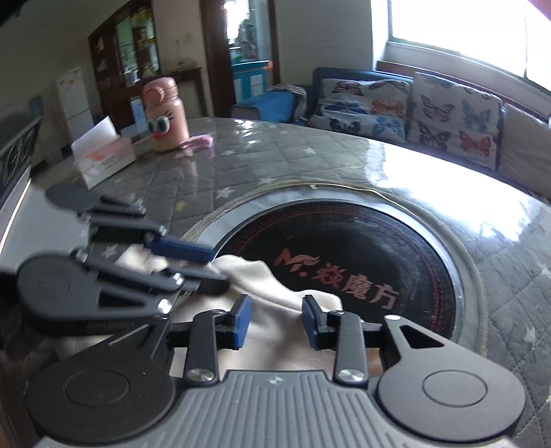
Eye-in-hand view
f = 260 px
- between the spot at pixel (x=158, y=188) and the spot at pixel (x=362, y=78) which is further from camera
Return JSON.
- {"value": "spot at pixel (x=362, y=78)"}
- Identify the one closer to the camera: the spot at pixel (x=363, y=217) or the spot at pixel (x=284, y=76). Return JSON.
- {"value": "spot at pixel (x=363, y=217)"}
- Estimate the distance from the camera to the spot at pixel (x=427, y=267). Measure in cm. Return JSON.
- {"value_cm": 21.6}
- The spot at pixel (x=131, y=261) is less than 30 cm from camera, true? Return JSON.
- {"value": true}
